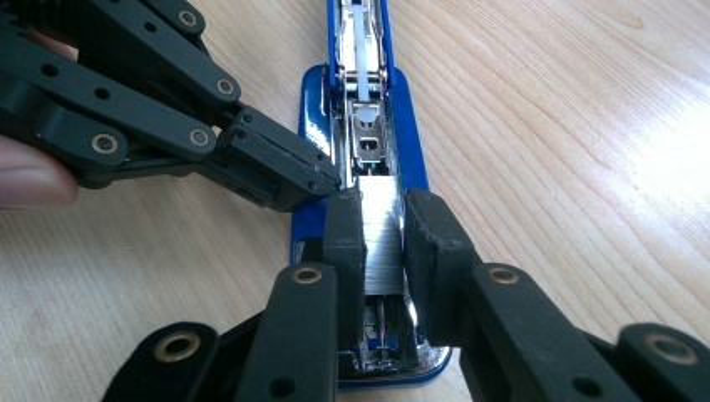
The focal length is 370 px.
line length the point at (57, 319) to the point at (81, 345) (meters): 0.014
the point at (129, 290) distance to camera (meters): 0.134
the point at (57, 319) depth from viewpoint (meters): 0.129
